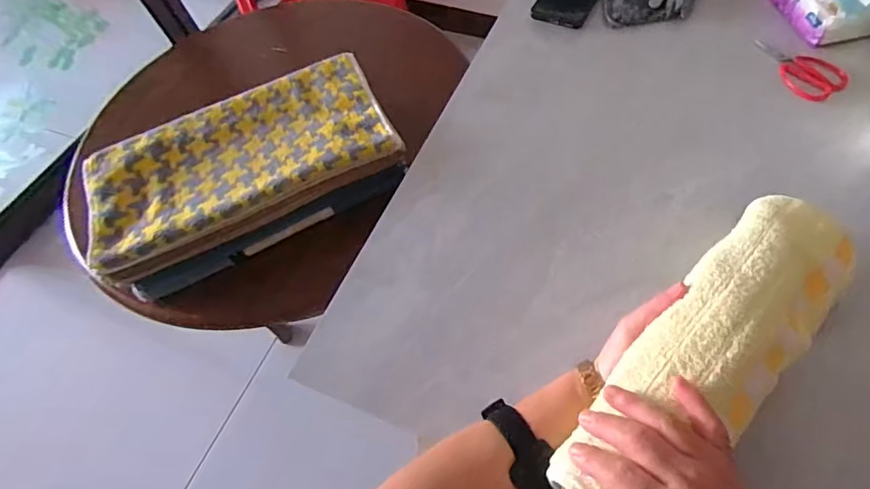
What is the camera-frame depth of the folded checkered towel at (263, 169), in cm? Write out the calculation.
Opposite edges: (83, 264), (394, 128)
Actual size across the view ≈ 39.3 cm
Size in the image = sqrt((394 - 83)^2 + (264 - 128)^2) = 339 px
Focal length ≈ 510 px
Depth = focal length * actual size / size in the image = 510 * 39.3 / 339 = 59.1 cm
